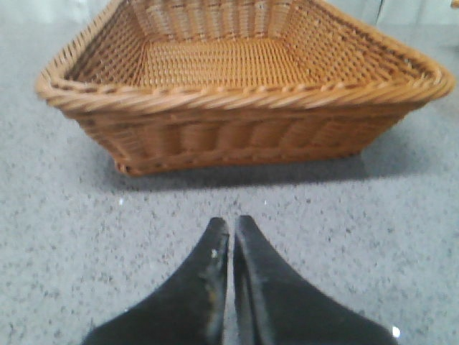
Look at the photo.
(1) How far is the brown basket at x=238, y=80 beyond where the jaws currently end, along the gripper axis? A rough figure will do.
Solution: 27 cm
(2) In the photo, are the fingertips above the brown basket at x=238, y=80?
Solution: no
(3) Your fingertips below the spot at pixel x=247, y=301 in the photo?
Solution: no
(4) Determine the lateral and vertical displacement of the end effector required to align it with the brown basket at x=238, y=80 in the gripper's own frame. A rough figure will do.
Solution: right by 1 cm, up by 2 cm
